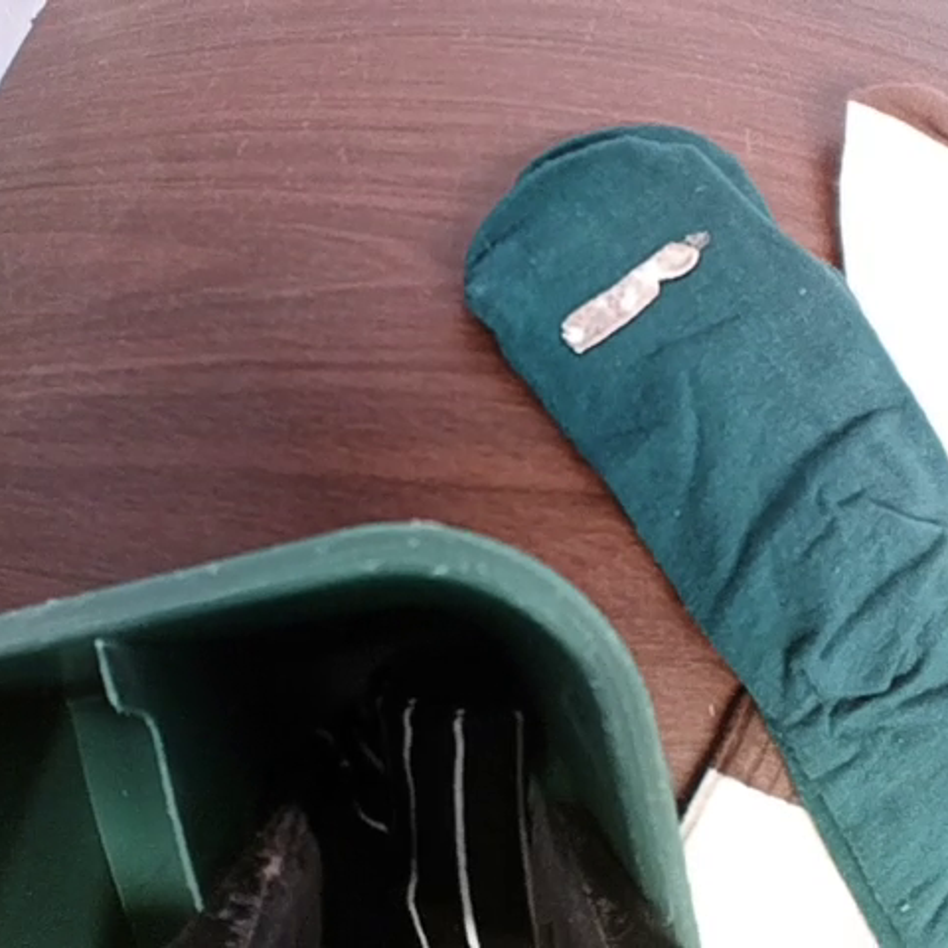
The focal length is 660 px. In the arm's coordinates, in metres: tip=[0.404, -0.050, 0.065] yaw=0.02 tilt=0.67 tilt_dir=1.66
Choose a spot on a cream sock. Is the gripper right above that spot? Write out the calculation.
Cream sock: at (929, 226)
Spot straight below the gripper: (439, 769)
Error right in the image ≈ 0.154 m
Error up in the image ≈ 0.145 m
Image right, in the arm's axes = (cos(yaw), sin(yaw)) = (cos(0.02), sin(0.02)) = (1.000, 0.020)
Image up, in the arm's axes = (-sin(yaw), cos(yaw)) = (-0.020, 1.000)
Move = error right × image right + error up × image up = 0.154 × (1.000, 0.020) + 0.145 × (-0.020, 1.000) = (0.151, 0.148) m
Goal = tip + move = (0.404, -0.050) + (0.151, 0.148) = (0.555, 0.098) m
Distance to move = √(0.151² + 0.148²) = 0.211 m
Lined up (within 0.02 m)? 0.211 ≥ 0.02, so no
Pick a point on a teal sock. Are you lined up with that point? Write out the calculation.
Teal sock: at (749, 423)
Spot straight below the gripper: (439, 769)
Error right in the image ≈ 0.074 m
Error up in the image ≈ 0.079 m
Image right, in the arm's axes = (cos(yaw), sin(yaw)) = (cos(0.02), sin(0.02)) = (1.000, 0.020)
Image up, in the arm's axes = (-sin(yaw), cos(yaw)) = (-0.020, 1.000)
Move = error right × image right + error up × image up = 0.074 × (1.000, 0.020) + 0.079 × (-0.020, 1.000) = (0.072, 0.080) m
Goal = tip + move = (0.404, -0.050) + (0.072, 0.080) = (0.476, 0.030) m
Distance to move = √(0.072² + 0.080²) = 0.108 m
Lined up (within 0.02 m)? 0.108 ≥ 0.02, so no
